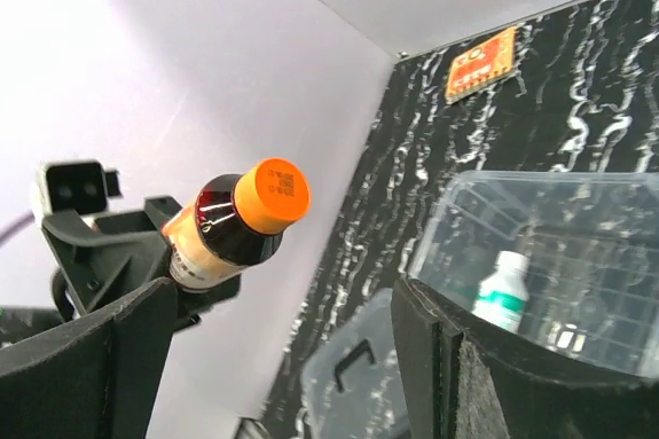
Operator: Would 'it's to the left of the white bottle located at 502,297' be a correct hint for locating the brown bottle located at 224,234 in this photo?
Robot: yes
Operator: With zero at the image's left edge, would a horizontal ruler reading at the brown bottle located at 224,234 exceed one at the white bottle located at 502,297?
Robot: no
